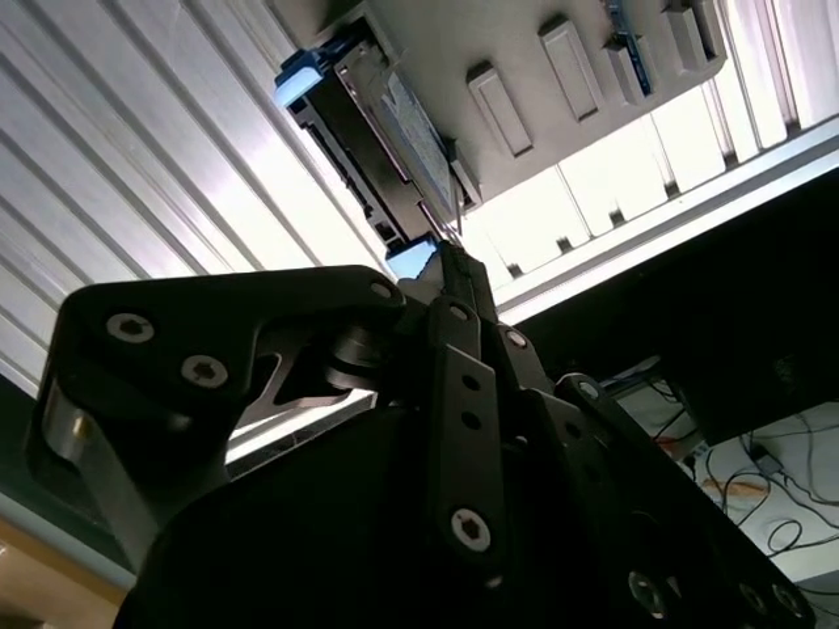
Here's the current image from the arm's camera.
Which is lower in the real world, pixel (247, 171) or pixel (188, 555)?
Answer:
pixel (247, 171)
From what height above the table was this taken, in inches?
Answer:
about 13.4 inches
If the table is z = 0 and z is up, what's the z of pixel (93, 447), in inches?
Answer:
about 11.5 inches
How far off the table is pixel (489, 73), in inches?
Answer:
about 0.6 inches
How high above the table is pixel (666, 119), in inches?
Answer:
about 0.0 inches
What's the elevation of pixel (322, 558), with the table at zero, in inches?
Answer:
about 12.0 inches
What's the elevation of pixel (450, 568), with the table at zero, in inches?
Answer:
about 12.0 inches
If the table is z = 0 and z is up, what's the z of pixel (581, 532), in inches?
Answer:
about 11.7 inches
